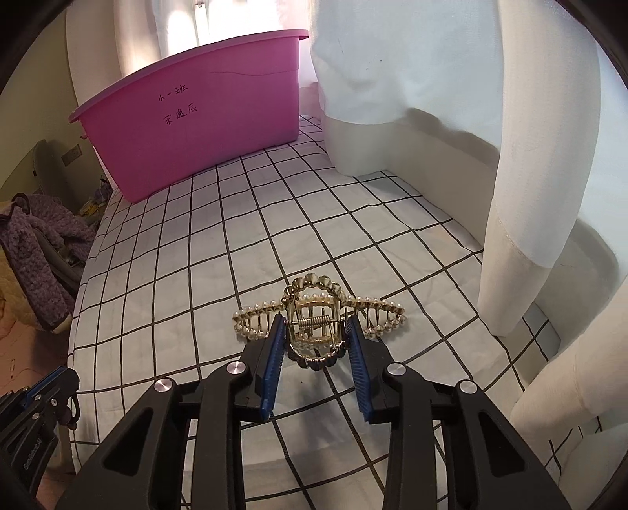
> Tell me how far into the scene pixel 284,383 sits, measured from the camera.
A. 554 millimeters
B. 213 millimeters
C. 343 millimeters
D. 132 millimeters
D
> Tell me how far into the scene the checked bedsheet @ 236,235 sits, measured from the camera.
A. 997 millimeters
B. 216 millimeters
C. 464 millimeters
B
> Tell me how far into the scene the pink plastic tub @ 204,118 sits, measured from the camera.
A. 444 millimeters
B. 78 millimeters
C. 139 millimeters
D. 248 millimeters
D
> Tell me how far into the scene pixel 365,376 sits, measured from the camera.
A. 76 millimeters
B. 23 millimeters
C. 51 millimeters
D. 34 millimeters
A
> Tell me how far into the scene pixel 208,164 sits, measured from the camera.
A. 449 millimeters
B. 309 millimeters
B
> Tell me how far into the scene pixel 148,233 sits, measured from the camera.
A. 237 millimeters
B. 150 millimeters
A
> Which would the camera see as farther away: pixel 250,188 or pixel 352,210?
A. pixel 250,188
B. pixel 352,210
A
